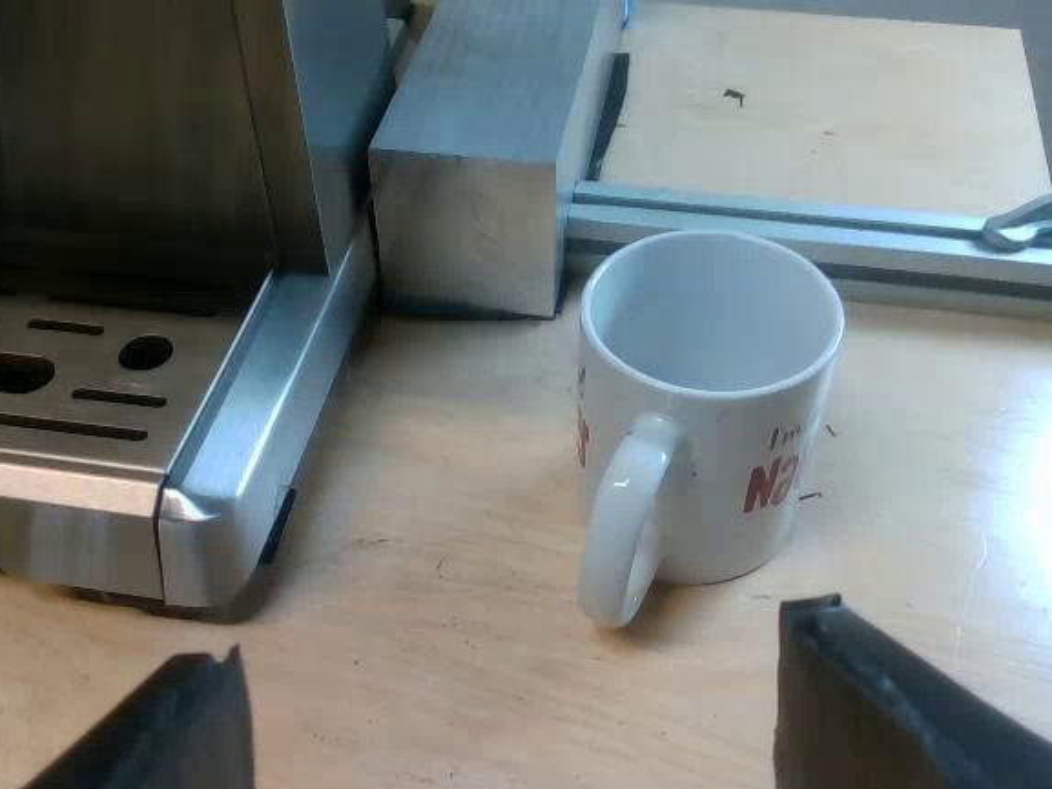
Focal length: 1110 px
Vertical direction in the photo, the white mug near 713,328 to the grey metal block near 482,141: up.
Taking the white mug near 713,328 as reference, the grey metal block near 482,141 appears on the left side in the photo.
